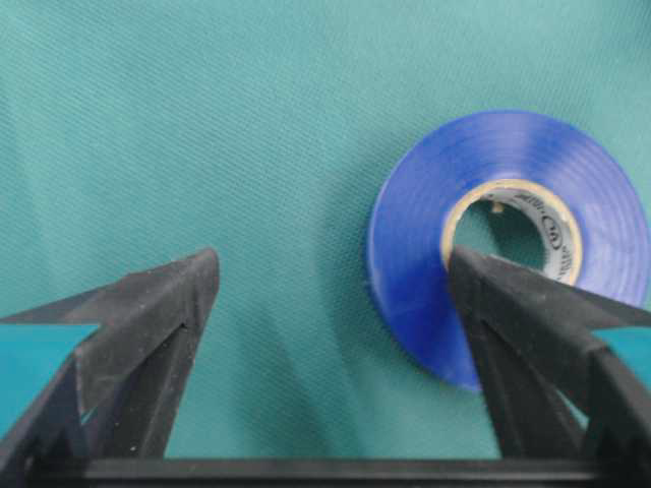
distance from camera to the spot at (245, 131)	19cm
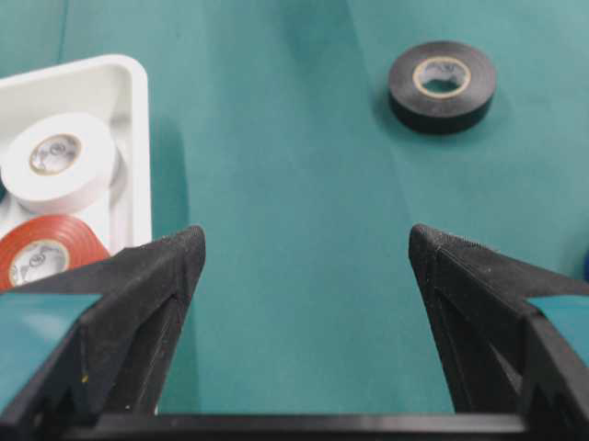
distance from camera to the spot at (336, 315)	33cm
